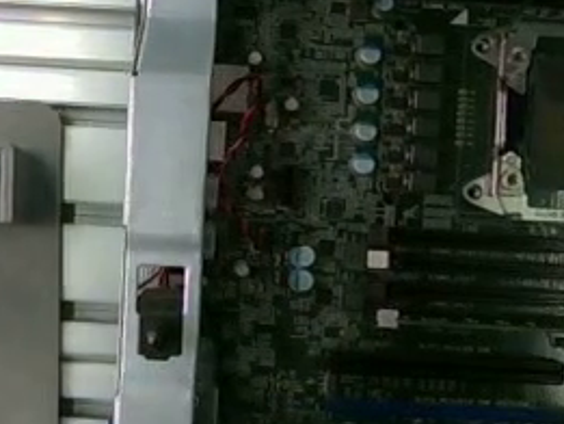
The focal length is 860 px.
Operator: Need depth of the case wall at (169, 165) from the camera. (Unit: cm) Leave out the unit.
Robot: 17.9
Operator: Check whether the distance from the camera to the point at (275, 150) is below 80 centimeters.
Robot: Yes
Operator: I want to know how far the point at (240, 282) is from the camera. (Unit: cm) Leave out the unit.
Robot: 33.0
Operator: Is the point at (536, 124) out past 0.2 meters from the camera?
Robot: Yes
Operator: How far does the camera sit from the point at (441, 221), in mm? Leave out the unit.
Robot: 337
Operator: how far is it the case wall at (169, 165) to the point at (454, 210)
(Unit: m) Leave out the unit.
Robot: 0.182
